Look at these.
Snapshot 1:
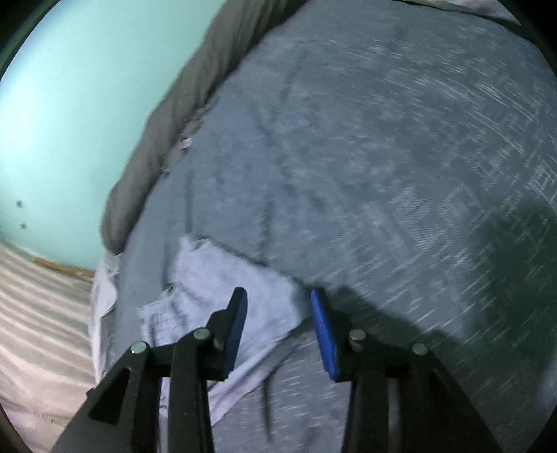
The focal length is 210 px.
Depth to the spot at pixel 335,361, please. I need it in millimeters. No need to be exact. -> 68 millimetres
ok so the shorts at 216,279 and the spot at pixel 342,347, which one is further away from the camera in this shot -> the shorts at 216,279
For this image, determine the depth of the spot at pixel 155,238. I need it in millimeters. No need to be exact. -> 547 millimetres
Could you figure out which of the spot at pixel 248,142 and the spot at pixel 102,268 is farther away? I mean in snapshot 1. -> the spot at pixel 102,268
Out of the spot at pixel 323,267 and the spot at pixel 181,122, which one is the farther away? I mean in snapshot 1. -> the spot at pixel 181,122
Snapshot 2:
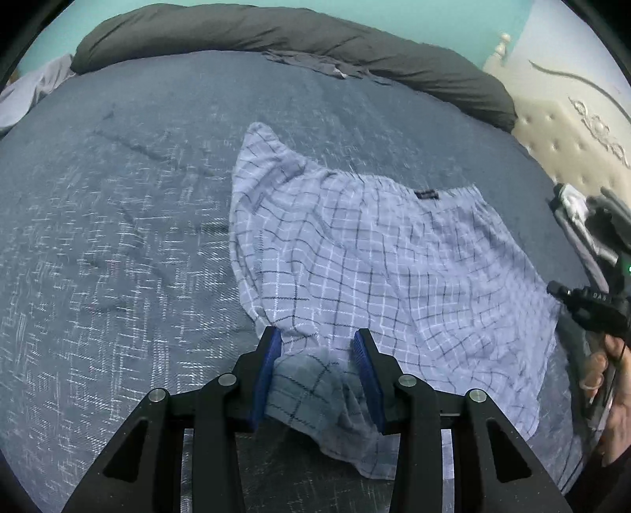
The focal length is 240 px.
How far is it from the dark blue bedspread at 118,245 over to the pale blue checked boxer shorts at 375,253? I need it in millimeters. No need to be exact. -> 180 millimetres
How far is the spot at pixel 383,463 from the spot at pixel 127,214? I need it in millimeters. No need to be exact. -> 228 millimetres
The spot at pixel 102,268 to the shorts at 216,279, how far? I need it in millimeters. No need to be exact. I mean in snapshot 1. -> 1422 millimetres
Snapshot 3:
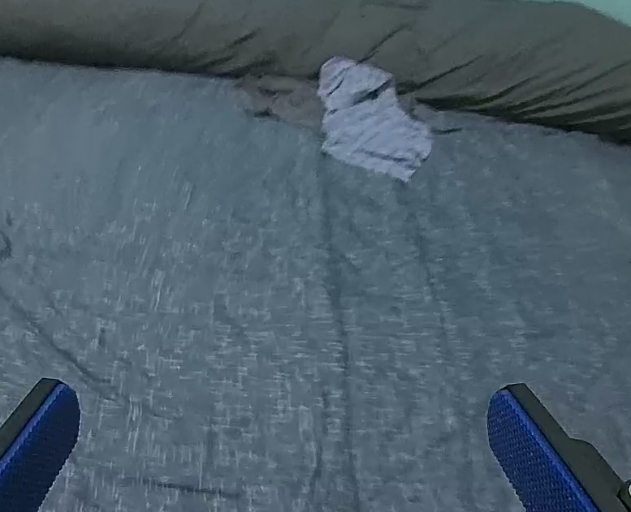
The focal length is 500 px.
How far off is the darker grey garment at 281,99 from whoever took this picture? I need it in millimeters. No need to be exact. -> 768 millimetres
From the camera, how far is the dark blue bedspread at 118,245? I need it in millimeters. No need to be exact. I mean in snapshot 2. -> 123 millimetres
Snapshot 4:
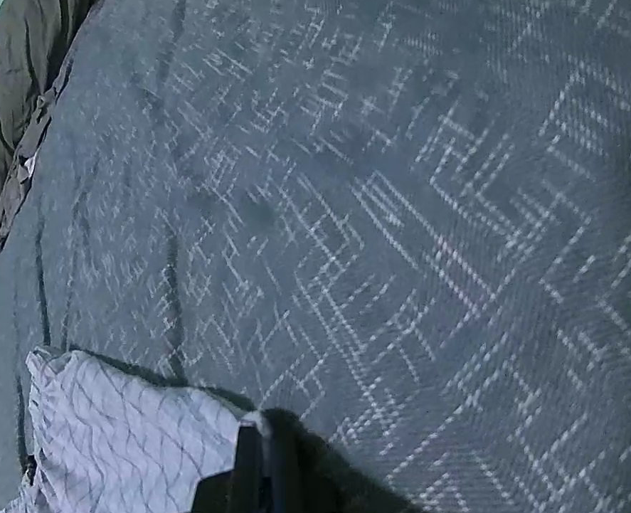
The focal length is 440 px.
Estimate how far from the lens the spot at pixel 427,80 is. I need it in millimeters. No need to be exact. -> 106 millimetres
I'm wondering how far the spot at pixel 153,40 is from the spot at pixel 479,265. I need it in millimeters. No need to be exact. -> 302 millimetres
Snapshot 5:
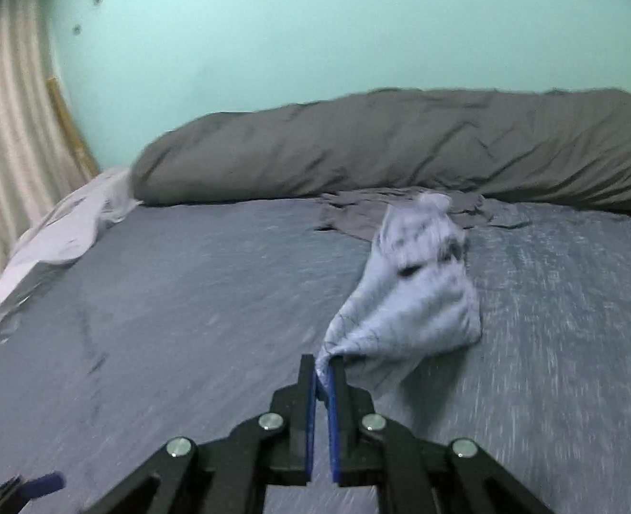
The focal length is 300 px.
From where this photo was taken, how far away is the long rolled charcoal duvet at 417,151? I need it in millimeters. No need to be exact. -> 495 millimetres
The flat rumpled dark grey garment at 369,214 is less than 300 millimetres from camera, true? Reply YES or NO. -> NO
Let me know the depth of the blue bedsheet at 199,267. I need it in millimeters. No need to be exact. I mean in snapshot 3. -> 481 millimetres
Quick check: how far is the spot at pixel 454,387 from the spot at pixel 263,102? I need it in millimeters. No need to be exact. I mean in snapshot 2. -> 376 millimetres
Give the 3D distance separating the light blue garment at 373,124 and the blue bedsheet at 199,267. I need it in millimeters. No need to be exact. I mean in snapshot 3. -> 388 millimetres
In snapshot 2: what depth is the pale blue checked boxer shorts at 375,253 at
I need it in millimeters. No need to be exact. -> 166 millimetres
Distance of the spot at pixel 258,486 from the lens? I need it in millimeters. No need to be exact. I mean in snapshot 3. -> 327 millimetres
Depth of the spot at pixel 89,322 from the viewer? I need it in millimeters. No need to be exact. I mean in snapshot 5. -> 448 millimetres
